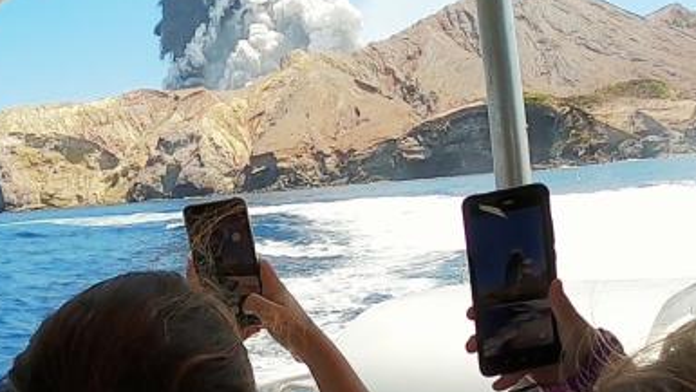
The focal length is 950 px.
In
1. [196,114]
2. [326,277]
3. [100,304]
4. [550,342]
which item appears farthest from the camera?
[196,114]

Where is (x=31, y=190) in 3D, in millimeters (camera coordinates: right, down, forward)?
(-8750, -147, 25356)

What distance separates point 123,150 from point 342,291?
11.0 m

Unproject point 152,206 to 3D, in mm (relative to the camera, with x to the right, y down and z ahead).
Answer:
(-5221, 287, 24795)

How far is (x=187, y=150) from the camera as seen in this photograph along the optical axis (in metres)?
23.2

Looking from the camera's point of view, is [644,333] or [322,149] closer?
[644,333]

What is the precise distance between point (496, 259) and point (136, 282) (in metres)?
0.52

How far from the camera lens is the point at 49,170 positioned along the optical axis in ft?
81.5

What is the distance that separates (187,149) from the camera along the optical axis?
23238 mm

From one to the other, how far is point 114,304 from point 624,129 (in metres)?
17.1

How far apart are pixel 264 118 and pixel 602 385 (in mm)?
21661

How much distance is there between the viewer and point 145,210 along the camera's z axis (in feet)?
81.0

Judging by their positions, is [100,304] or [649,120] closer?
[100,304]

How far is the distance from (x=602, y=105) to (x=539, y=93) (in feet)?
3.72

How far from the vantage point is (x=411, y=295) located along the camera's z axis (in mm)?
4622

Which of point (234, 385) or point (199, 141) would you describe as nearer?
point (234, 385)

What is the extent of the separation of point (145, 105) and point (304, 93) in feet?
19.1

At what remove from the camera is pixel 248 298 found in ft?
3.74

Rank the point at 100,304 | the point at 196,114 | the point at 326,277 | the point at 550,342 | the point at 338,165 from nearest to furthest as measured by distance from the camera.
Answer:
the point at 100,304
the point at 550,342
the point at 326,277
the point at 338,165
the point at 196,114

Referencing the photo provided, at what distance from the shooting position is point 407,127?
787 inches

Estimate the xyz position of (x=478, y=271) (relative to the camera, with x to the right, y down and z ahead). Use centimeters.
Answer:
(15, 9, 112)

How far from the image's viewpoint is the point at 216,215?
121cm

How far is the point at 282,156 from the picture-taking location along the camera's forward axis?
2091 centimetres
